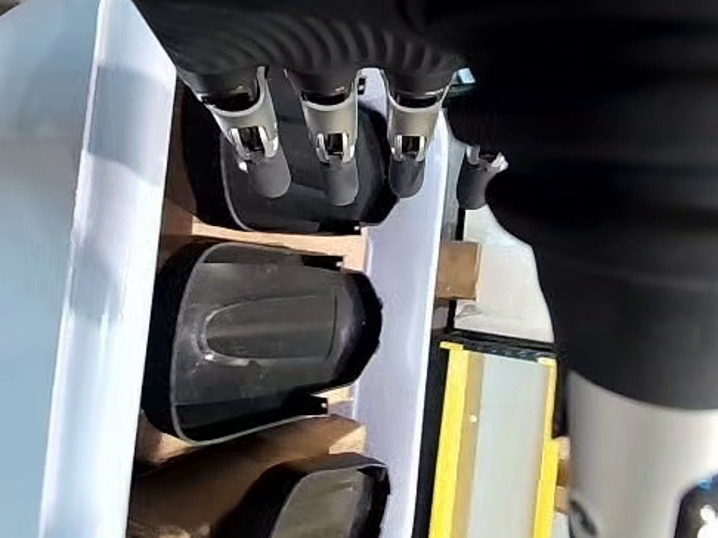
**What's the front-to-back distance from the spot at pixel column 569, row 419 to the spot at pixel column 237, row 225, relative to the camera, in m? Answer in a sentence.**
The offset in depth of the spot at pixel column 237, row 225 relative to the spot at pixel column 569, row 419 is 0.239 m.

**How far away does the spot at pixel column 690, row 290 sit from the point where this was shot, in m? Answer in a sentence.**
The picture puts the spot at pixel column 690, row 290 at a depth of 0.049 m.

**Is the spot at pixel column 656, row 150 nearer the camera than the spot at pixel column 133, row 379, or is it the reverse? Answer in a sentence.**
Out of the spot at pixel column 656, row 150 and the spot at pixel column 133, row 379, closest to the camera is the spot at pixel column 656, row 150.

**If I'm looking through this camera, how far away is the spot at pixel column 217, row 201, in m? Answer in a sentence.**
The spot at pixel column 217, row 201 sits 0.298 m from the camera.

